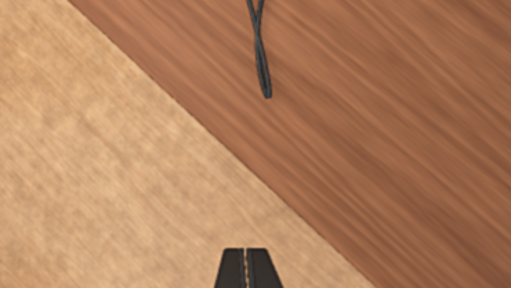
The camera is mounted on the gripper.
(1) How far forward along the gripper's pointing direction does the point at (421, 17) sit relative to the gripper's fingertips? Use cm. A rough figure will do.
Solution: 22 cm forward.
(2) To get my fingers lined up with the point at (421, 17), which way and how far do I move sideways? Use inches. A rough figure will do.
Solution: Roughly 7 in to the right.
